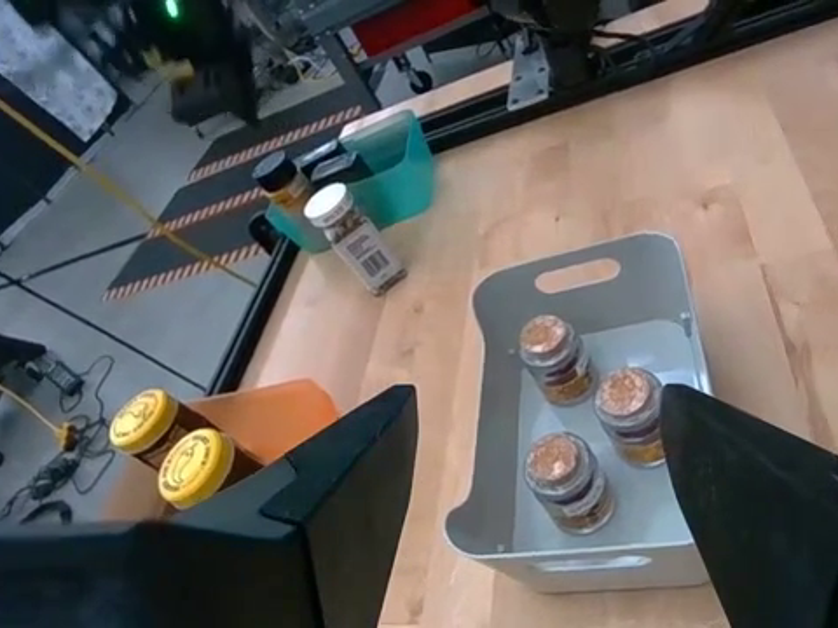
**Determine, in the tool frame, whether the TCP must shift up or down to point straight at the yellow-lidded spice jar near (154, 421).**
It's down in the gripper's frame.

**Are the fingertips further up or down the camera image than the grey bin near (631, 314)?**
The fingertips are further down in the camera image.

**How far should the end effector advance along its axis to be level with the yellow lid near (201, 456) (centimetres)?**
Around 20.1 cm to go.

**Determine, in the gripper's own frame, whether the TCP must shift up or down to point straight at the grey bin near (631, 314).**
In the gripper frame, pointing straight at the grey bin near (631, 314) requires the gripper to move down.

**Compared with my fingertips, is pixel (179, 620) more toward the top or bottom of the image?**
Pixel (179, 620) is nearer the bottom of the image than the fingertips.

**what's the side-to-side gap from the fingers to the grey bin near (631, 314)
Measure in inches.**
Just about 3.7 in to the right.

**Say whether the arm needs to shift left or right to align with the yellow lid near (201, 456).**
My answer: left.

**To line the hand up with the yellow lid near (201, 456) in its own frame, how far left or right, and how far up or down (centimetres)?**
It's 18.5 cm to the left and 14.3 cm down.

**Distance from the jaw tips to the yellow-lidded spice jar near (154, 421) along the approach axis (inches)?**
About 9.9 in along the axis.

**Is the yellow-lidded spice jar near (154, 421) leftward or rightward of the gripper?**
Confirmed: left.

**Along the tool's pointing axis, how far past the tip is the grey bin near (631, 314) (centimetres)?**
Around 28.0 cm to go.

